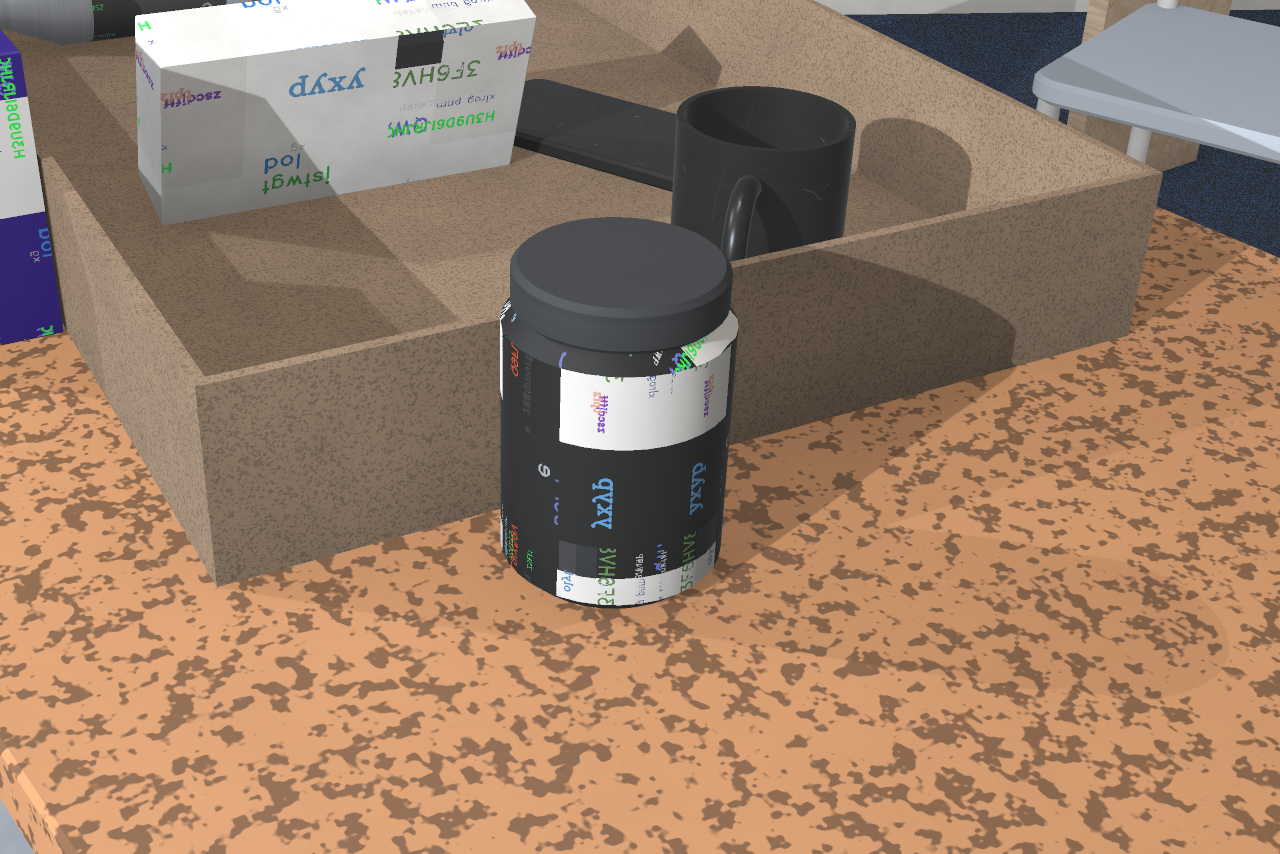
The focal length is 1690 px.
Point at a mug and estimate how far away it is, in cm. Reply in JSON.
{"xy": [762, 178], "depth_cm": 66.7}
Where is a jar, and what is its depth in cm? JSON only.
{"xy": [615, 409], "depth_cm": 50.0}
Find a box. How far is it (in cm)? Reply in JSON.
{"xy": [322, 98], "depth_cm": 76.1}
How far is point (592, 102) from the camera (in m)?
0.91
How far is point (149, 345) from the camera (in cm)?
55.2
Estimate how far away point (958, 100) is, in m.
0.78
